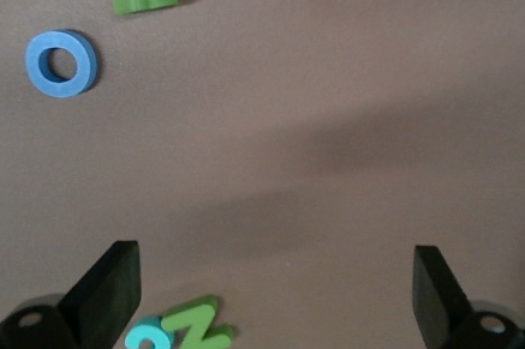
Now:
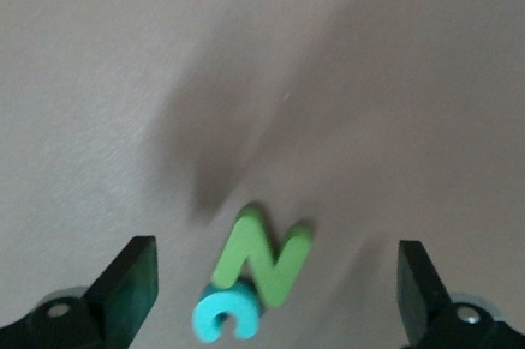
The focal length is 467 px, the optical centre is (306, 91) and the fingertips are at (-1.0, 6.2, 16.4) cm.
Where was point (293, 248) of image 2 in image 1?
[219, 339]
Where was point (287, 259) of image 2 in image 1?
[211, 342]
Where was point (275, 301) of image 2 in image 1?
out of view
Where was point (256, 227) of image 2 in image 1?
[212, 314]
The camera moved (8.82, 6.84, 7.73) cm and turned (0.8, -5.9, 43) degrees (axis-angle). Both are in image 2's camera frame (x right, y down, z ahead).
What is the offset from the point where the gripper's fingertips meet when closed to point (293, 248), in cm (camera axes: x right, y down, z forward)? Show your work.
Same point in image 1: (219, 339)
Lens distortion: small
With the camera's turn undone = (219, 339) rotated by (-0.8, 5.9, -43) degrees = (460, 324)
Parallax in x = 460 - 293 = 167 px
Pixels from centre = 460 - 306 = 154 px
Depth = (focal length · move right - pixels from centre · move ahead) / parallax = (467 · 8.82 - 154 · 7.73) / 167 = (4118.94 - 1190.42) / 167 = 2928.52 / 167 = 17.5 cm
Right of the camera = (x - centre x) · depth / focal length = (293 - 306) · 17.5 / 467 = -0.5 cm
Down from the camera = (y - centre y) · depth / focal length = (248 - 91) · 17.5 / 467 = 5.9 cm
From the fingertips = (right, down, depth) - fingertips = (-0.5, 5.9, 17.5) - (-1.0, 6.2, 16.4) = (0.5, -0.3, 1.1) cm
Would the fingertips close on that exact spot? maybe
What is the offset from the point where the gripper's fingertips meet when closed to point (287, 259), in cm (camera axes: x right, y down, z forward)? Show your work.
Same point in image 1: (211, 342)
Lens distortion: small
With the camera's turn undone = (211, 342) rotated by (-0.8, 5.9, -43) degrees = (456, 331)
Parallax in x = 456 - 287 = 169 px
Pixels from centre = 456 - 306 = 150 px
Depth = (focal length · move right - pixels from centre · move ahead) / parallax = (467 · 8.82 - 150 · 7.73) / 169 = (4118.94 - 1159.5) / 169 = 2959.44 / 169 = 17.5 cm
Right of the camera = (x - centre x) · depth / focal length = (287 - 306) · 17.5 / 467 = -0.7 cm
Down from the camera = (y - centre y) · depth / focal length = (259 - 91) · 17.5 / 467 = 6.3 cm
From the fingertips = (right, down, depth) - fingertips = (-0.7, 6.3, 17.5) - (-1.0, 6.2, 16.4) = (0.3, 0.1, 1.1) cm
Would the fingertips close on that exact spot? maybe
